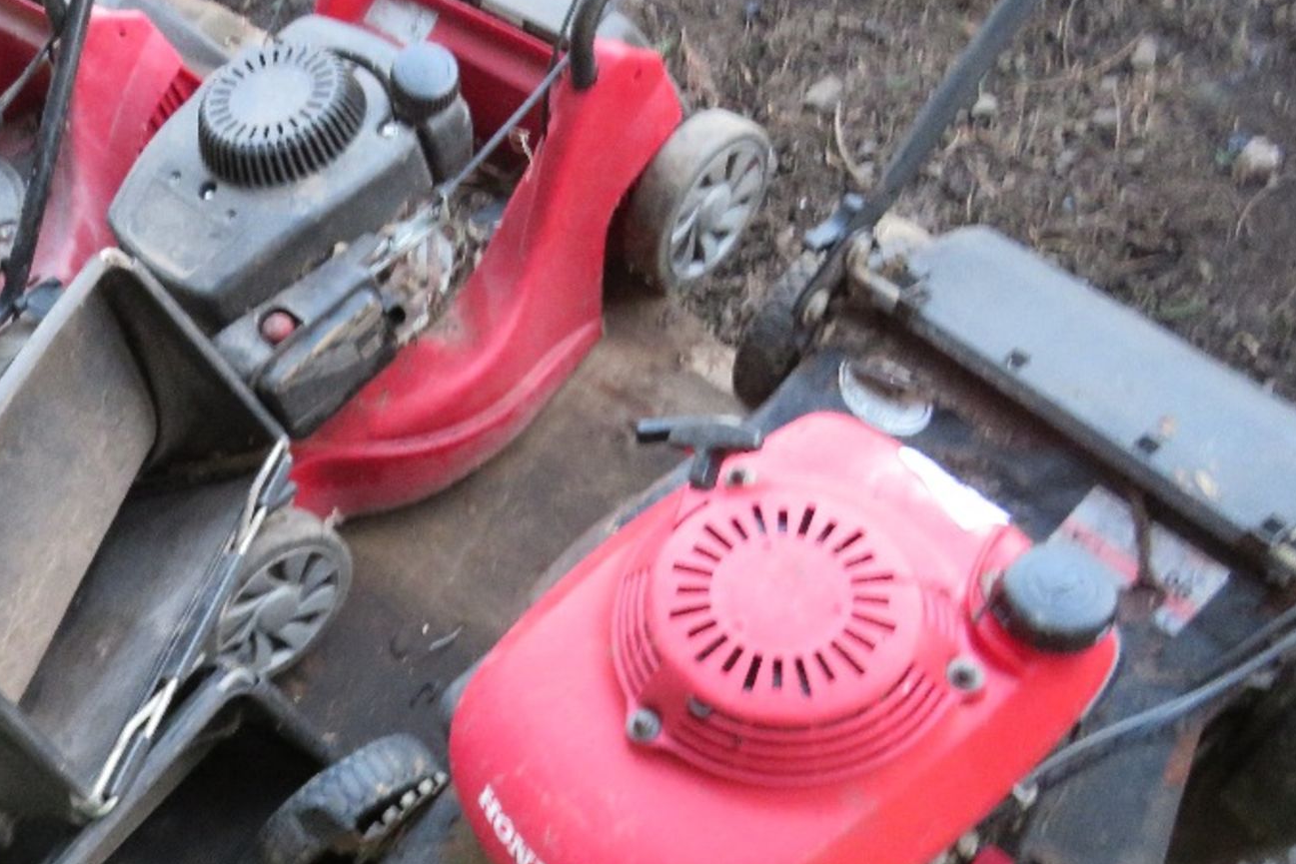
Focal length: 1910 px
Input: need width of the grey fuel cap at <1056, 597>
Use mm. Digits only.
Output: 57
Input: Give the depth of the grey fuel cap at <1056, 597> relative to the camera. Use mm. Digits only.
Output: 870
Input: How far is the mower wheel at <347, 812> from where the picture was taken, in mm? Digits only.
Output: 1135
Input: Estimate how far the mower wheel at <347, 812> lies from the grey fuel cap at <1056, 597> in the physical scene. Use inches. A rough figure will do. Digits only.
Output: 17
